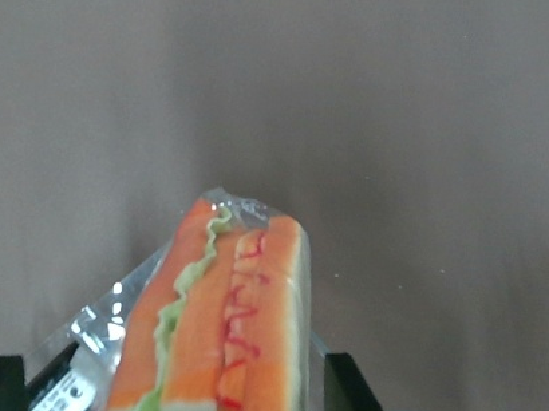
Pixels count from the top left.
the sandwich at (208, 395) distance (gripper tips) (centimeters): 3
